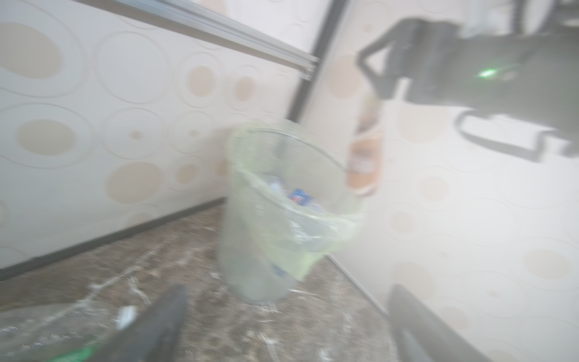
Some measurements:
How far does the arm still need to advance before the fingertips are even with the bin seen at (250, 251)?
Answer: About 226 millimetres
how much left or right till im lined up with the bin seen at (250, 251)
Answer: 65 millimetres left
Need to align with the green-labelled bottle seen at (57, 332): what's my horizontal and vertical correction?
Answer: 317 millimetres left, 213 millimetres down
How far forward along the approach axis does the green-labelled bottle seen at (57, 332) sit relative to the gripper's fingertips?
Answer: About 105 millimetres
